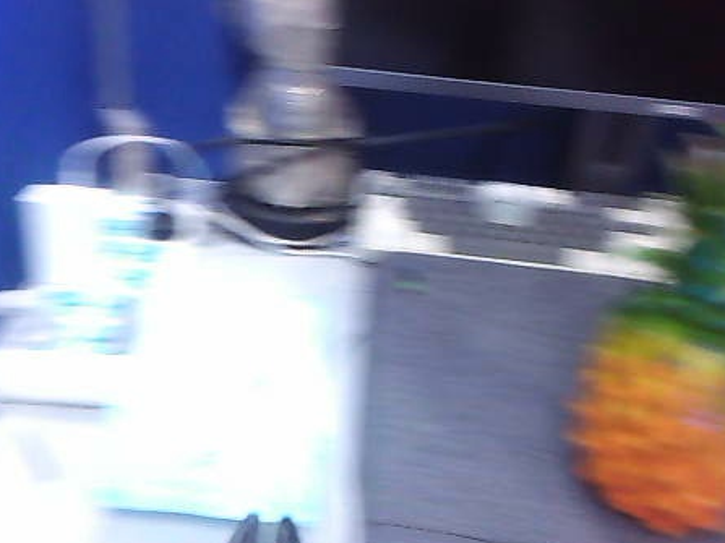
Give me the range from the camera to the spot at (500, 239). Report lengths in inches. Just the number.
27.2
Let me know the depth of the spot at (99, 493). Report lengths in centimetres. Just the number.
38.0
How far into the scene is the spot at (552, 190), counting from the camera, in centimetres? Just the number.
77.0
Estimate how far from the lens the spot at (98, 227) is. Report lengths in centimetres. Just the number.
55.1
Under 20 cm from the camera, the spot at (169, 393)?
No
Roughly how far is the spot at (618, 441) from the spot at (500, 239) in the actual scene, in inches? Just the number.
11.9
